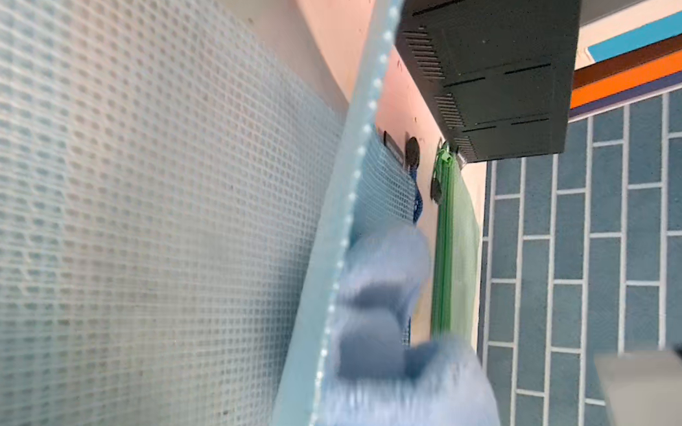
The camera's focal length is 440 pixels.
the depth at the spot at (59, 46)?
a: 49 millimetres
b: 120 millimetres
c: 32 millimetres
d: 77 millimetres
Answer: d
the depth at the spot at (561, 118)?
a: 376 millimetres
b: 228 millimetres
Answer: a
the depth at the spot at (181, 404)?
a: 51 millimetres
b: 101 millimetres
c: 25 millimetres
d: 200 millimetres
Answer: b
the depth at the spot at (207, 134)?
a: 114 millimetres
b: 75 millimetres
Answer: a
